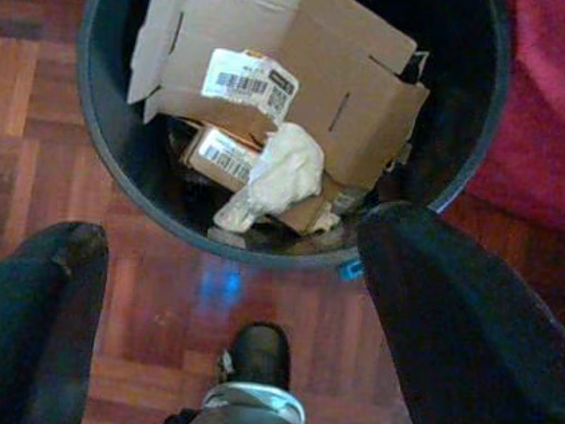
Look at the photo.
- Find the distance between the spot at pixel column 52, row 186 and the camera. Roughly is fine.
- Estimated at 66 centimetres.
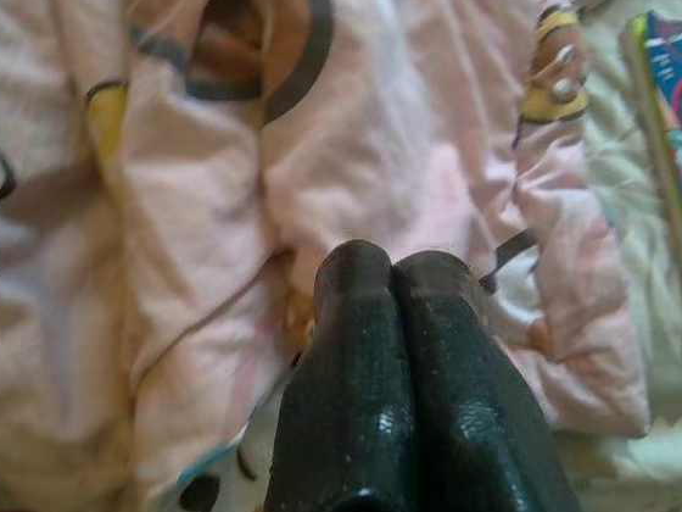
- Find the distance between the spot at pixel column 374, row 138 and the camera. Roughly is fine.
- Estimated at 22 centimetres.
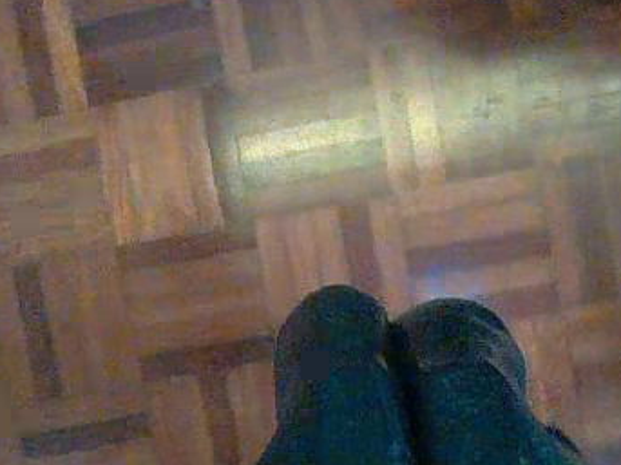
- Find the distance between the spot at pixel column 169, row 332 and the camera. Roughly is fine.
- Estimated at 65 centimetres.
